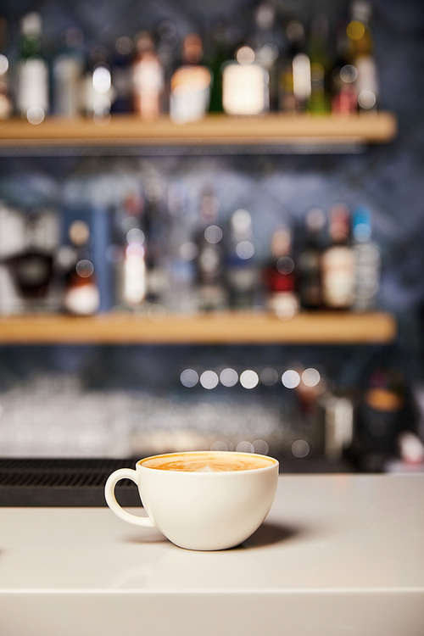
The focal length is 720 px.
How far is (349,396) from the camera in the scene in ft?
6.83

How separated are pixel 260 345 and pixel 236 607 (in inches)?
66.3

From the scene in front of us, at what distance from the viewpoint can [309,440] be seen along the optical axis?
6.33ft

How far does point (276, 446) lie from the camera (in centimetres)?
190

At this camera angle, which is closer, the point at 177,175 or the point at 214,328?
the point at 214,328

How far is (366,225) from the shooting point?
1.99 m

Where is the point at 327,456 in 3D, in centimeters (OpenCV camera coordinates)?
(30, 36, 189)

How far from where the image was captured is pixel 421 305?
2.15m

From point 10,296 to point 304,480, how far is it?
132 cm

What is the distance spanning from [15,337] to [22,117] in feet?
1.97

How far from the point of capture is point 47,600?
1.56 feet

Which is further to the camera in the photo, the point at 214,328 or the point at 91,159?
the point at 91,159

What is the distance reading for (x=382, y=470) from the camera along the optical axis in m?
1.79

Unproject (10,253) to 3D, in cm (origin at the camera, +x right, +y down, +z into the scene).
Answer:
(-56, -18, 201)

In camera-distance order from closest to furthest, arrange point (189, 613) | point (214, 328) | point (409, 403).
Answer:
point (189, 613) < point (214, 328) < point (409, 403)

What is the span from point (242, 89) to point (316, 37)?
14.4 inches

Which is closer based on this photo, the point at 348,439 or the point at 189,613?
the point at 189,613

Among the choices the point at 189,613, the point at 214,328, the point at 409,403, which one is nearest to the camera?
the point at 189,613

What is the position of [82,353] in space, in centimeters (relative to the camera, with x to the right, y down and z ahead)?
(-39, 11, 216)

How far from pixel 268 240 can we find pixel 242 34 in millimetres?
618

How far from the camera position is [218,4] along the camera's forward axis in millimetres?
2143

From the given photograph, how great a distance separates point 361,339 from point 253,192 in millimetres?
602

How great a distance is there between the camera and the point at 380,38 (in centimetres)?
215
